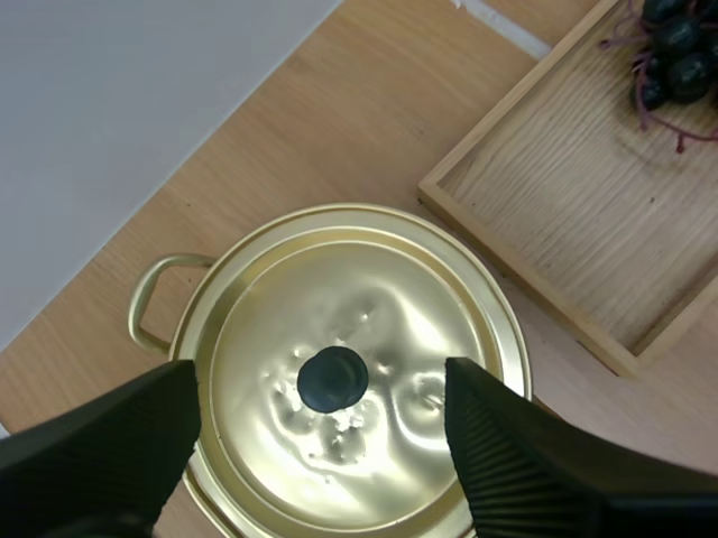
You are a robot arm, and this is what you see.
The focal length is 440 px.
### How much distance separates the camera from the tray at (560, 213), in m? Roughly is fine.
0.26

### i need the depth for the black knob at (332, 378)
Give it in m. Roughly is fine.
0.17

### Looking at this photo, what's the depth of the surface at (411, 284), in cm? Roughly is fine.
20

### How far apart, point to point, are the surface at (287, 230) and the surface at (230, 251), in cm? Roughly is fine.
3

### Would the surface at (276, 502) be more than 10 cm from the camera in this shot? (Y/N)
Y

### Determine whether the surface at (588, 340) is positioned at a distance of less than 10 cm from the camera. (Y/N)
N

